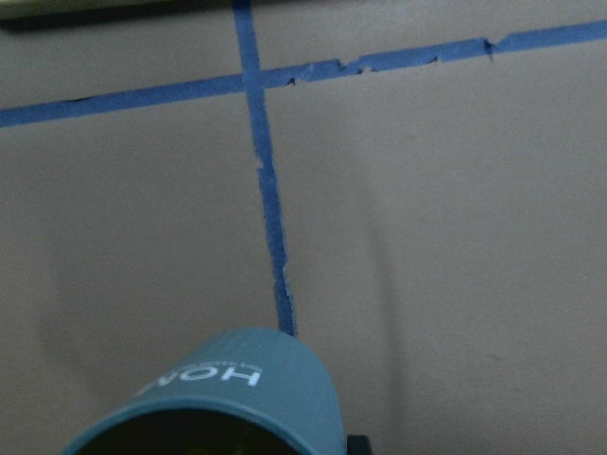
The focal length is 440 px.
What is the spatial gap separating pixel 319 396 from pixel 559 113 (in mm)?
193

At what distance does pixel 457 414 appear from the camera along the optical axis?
9.18 inches

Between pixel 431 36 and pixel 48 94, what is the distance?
8.20 inches

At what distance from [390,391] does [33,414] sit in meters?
0.19

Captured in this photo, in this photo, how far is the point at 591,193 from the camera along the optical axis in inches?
9.09

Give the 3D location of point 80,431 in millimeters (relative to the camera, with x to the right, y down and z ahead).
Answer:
(-122, 112, 237)

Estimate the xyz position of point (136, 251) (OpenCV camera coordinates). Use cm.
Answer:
(-9.1, 1.4, 23.6)

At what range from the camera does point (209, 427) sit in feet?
0.63

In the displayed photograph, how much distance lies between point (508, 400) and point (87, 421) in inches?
8.91

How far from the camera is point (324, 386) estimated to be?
6.49 inches

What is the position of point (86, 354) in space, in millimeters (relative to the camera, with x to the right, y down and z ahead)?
(-118, 69, 237)

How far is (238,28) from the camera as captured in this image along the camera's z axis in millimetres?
235

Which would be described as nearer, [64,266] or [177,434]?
[177,434]

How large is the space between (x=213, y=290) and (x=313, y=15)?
15.7cm

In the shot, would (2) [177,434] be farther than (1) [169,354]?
No

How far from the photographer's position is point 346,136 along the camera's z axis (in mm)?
234

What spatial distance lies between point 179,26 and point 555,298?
24.8 cm

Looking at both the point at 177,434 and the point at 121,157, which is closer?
the point at 177,434

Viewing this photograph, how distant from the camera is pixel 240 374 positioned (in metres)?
0.14

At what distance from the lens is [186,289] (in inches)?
9.28

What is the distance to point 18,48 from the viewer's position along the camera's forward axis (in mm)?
238
